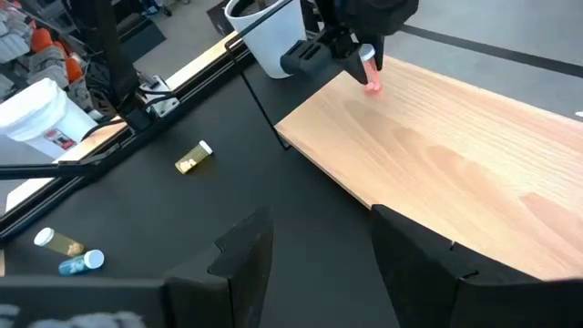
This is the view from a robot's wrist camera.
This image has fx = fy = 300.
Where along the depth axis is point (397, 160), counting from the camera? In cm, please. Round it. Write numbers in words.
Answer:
Thirty-two centimetres
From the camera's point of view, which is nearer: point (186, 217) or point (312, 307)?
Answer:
Point (312, 307)
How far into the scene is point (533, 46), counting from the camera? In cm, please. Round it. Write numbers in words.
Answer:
One hundred forty-nine centimetres
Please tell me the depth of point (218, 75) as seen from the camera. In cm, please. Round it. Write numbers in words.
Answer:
Sixty-three centimetres
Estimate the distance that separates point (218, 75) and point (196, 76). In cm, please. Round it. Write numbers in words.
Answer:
Six centimetres
